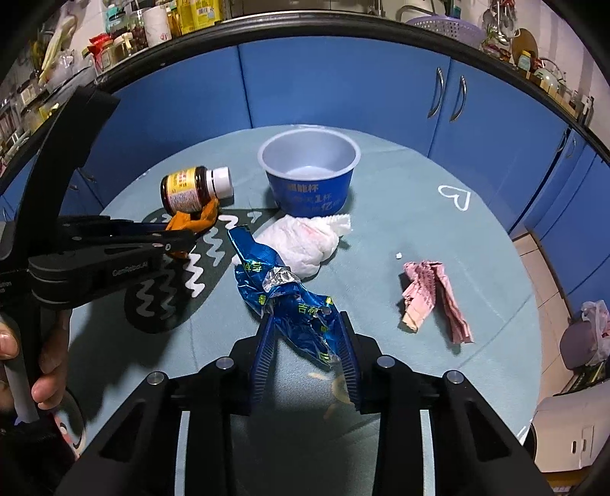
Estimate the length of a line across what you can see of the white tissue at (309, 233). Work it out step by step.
Actual size ≈ 4.4 cm
Edge pixels: (287, 214), (332, 253)
Size in pixels = sqrt((332 - 287)^2 + (253 - 214)^2) = 60 px
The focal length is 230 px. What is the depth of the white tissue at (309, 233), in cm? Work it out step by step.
Depth = focal length * actual size / size in pixels = 230 * 4.4 / 60 = 16.9 cm
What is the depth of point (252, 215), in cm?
21.1
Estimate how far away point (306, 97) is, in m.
0.309
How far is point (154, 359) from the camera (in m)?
0.138
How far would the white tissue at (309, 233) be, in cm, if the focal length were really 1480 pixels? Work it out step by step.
Depth = focal length * actual size / size in pixels = 1480 * 4.4 / 60 = 108.5 cm
